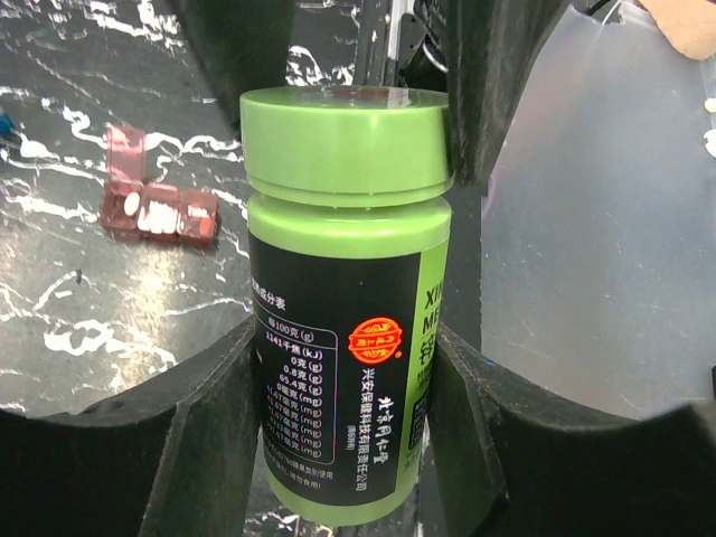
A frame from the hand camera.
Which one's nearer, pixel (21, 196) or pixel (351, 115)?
pixel (351, 115)
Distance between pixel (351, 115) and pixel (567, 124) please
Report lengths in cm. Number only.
56
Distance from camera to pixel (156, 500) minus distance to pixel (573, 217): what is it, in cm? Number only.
-44
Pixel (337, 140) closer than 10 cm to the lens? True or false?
true
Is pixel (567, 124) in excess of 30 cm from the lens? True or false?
true
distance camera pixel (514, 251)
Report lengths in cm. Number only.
46
